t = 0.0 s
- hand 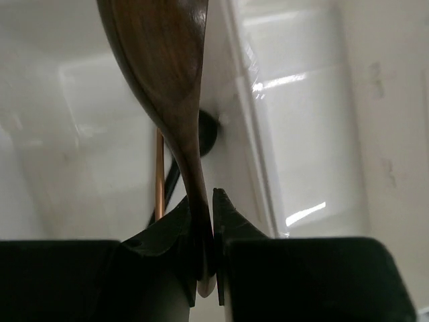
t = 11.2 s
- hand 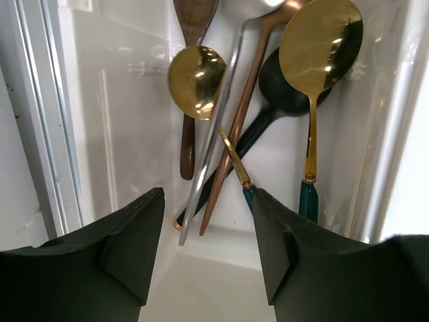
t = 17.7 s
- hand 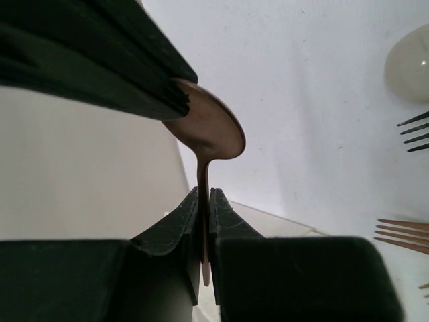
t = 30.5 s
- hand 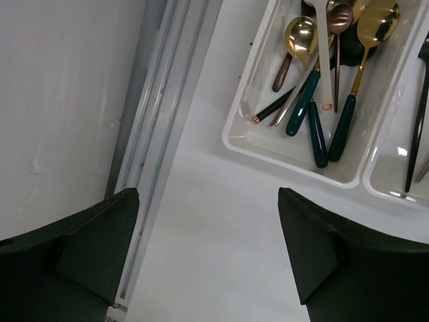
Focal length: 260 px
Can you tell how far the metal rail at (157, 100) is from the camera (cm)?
42.1 cm
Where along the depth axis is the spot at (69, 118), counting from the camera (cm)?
36.1 cm
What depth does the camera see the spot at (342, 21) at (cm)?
29.8 cm
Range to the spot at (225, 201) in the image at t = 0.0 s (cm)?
11.7 cm
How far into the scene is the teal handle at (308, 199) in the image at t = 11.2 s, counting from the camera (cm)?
17.4 cm
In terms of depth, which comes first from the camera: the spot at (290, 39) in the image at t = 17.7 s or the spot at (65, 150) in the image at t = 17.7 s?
the spot at (290, 39) in the image at t = 17.7 s
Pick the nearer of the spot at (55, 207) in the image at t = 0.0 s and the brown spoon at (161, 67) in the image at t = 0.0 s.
the brown spoon at (161, 67) in the image at t = 0.0 s
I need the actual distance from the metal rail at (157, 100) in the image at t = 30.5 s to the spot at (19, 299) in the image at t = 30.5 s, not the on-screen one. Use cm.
38.6 cm
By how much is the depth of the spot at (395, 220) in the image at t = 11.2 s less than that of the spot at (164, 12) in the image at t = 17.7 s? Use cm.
30.1 cm
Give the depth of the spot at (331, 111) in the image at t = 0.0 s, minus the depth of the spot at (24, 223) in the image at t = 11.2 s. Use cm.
-9.6 cm
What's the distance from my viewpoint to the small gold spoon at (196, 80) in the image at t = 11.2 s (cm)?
16.2 cm
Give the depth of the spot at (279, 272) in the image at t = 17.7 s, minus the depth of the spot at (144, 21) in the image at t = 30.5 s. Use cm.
-43.5 cm
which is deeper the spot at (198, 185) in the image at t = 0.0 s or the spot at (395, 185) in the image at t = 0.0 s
the spot at (395, 185) in the image at t = 0.0 s
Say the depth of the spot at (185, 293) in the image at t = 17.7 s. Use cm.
7.5 cm
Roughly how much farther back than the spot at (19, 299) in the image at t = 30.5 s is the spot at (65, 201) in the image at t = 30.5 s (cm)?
33.2 cm
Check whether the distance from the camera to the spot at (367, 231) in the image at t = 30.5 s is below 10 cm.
yes
